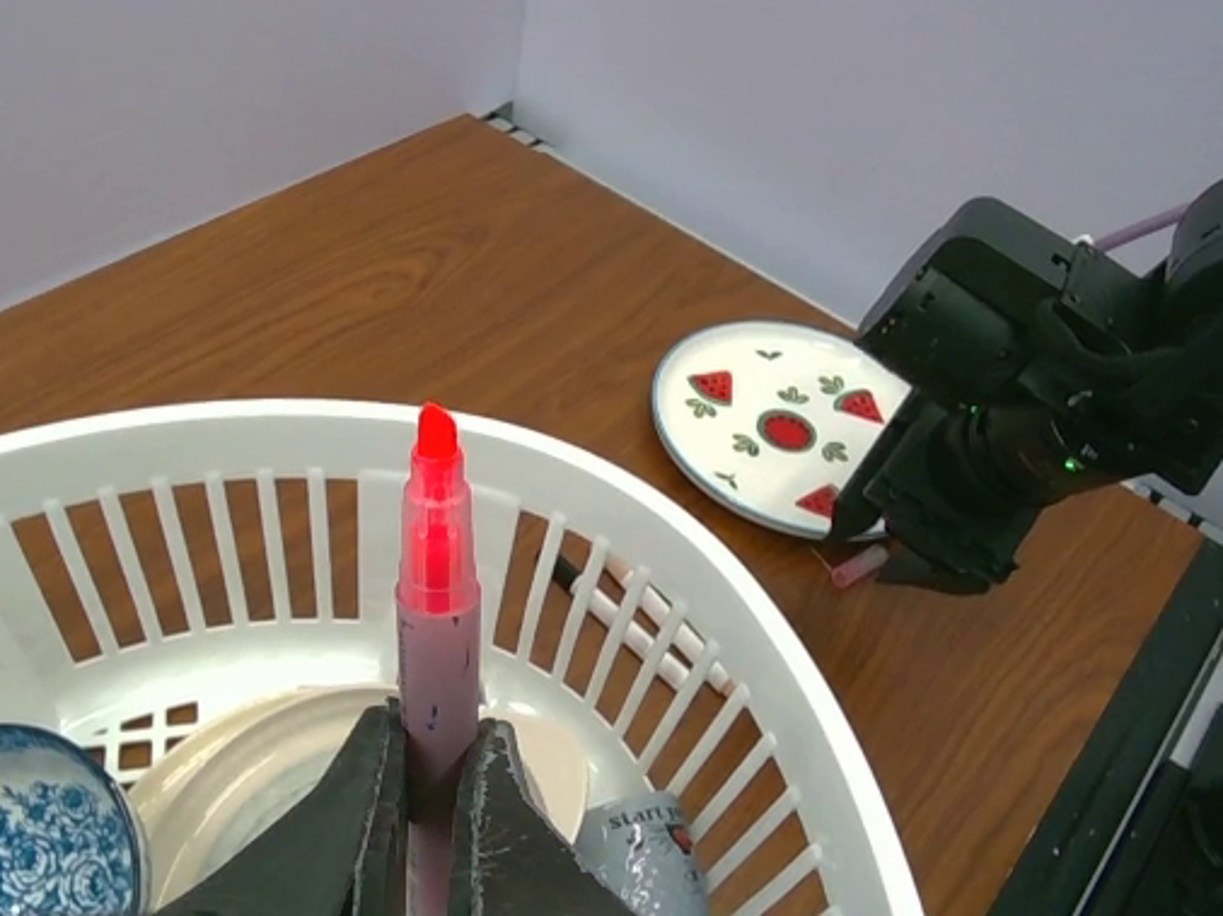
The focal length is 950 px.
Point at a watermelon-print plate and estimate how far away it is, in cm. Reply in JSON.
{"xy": [769, 409], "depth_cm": 65.4}
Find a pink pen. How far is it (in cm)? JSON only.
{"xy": [436, 590], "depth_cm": 11.8}
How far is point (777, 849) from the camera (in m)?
0.465
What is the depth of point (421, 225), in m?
0.758
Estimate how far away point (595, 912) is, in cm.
7.6
